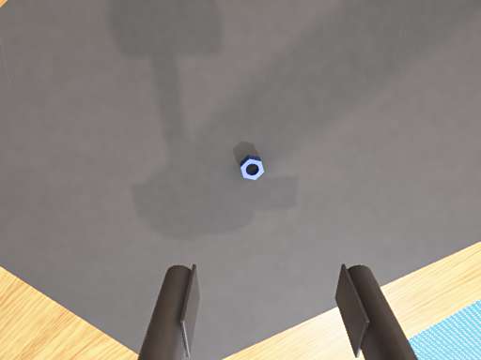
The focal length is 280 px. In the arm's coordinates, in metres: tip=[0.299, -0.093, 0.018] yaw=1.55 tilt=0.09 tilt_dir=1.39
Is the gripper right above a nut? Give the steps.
Nut: at (254, 172)
Where the gripper would land: (247, 179)
Gap right in the image ≈ 0.005 m
Gap up in the image ≈ 0.008 m
Image right, in the arm's axes = (cos(yaw), sin(yaw)) = (cos(1.55), sin(1.55)) = (0.021, 1.000)
Image up, in the arm's axes = (-sin(yaw), cos(yaw)) = (-1.000, 0.021)
Move = gap right · image right + gap up · image up = 0.005 · (0.021, 1.000) + 0.008 · (-1.000, 0.021) = (-0.008, 0.005) m
New position = tip + move = (0.299, -0.093) + (-0.008, 0.005) = (0.291, -0.088) m
Distance to move = √((-0.008)² + 0.005²) = 0.009 m
Lined up (within 0.02 m)? 0.009 < 0.02, so yes
